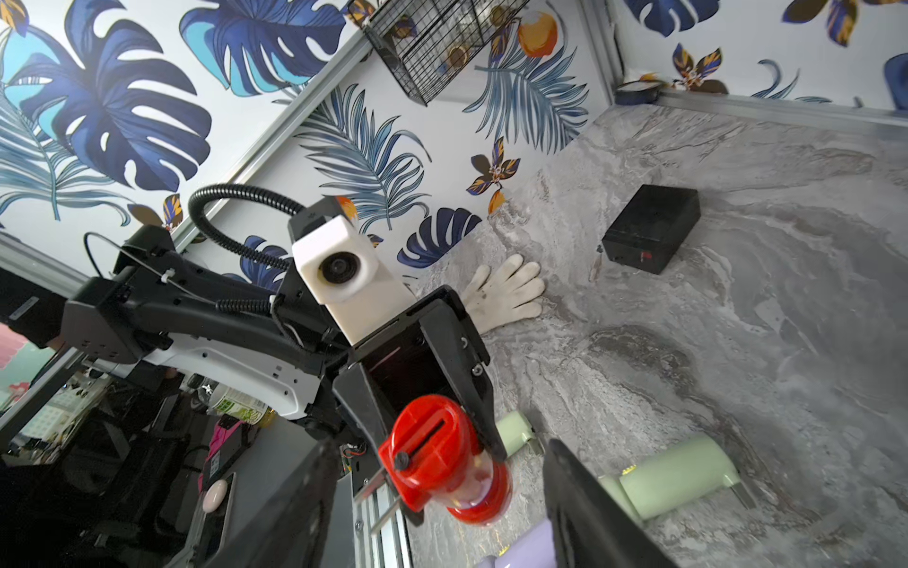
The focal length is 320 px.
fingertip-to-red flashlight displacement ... 0.1 centimeters to the left, 2.4 centimeters down and 1.4 centimeters forward
